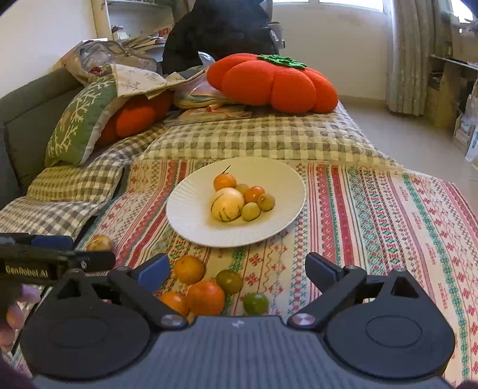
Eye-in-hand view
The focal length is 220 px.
Compute the depth of the green embroidered pillow in camera coordinates. [centimetres]

approx. 45cm

The pale striped melon-like fruit seen at (227, 203): how wide in centimetres?

approx. 4cm

In terms of depth, which comes first from the camera: the checked quilt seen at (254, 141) or the stemmed orange fruit seen at (225, 181)?

the stemmed orange fruit

Which is nearer in depth, the big orange pumpkin-shaped cushion or the pale striped melon-like fruit seen at (227, 203)?

the pale striped melon-like fruit

How far would I have to move to get from the green embroidered pillow seen at (81, 120) to the pale striped melon-like fruit seen at (227, 203) in a straight line in centimetres?

approx. 48cm

